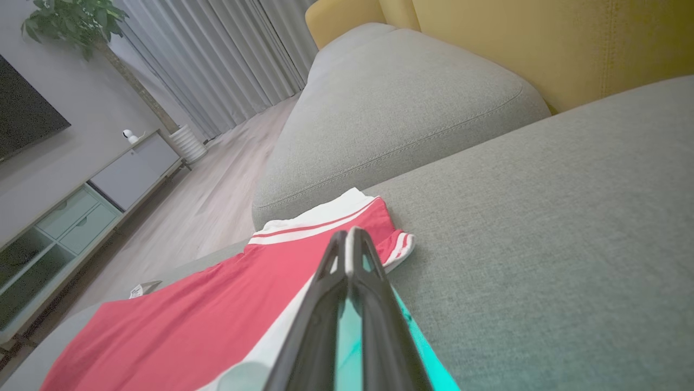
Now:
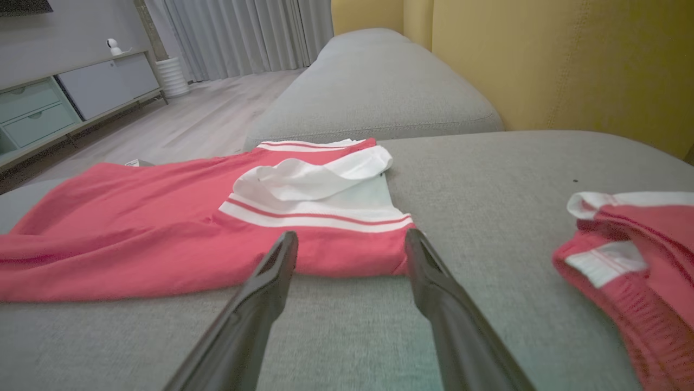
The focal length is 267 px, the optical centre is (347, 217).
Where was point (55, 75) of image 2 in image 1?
[88, 180]
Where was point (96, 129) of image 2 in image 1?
[137, 214]
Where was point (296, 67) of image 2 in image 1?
[293, 93]
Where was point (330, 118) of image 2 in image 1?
[330, 159]
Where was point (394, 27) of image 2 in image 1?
[375, 19]
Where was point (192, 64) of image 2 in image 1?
[202, 125]
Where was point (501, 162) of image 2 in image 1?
[582, 190]
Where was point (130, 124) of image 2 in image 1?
[164, 199]
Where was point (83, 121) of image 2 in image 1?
[123, 213]
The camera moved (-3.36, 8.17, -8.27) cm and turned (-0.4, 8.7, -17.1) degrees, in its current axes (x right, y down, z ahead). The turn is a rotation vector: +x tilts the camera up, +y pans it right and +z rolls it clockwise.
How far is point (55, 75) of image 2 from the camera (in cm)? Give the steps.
In image 1: (88, 180)
Lens distortion: too large to triangulate
Depth by eye ~ 160.8 cm
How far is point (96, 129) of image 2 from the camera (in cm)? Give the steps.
In image 1: (137, 214)
Lens distortion: too large to triangulate
Depth by eye ~ 217.5 cm
